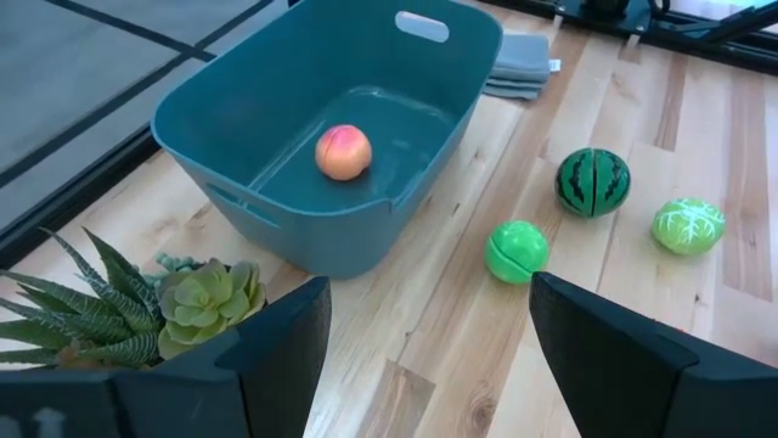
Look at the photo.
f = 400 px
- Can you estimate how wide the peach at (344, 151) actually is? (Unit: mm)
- 53 mm.
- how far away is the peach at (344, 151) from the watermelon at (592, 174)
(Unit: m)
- 0.22 m.
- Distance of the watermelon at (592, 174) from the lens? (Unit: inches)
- 13 in.
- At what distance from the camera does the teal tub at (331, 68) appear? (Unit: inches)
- 17 in.
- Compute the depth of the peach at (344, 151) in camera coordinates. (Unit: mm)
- 367 mm.
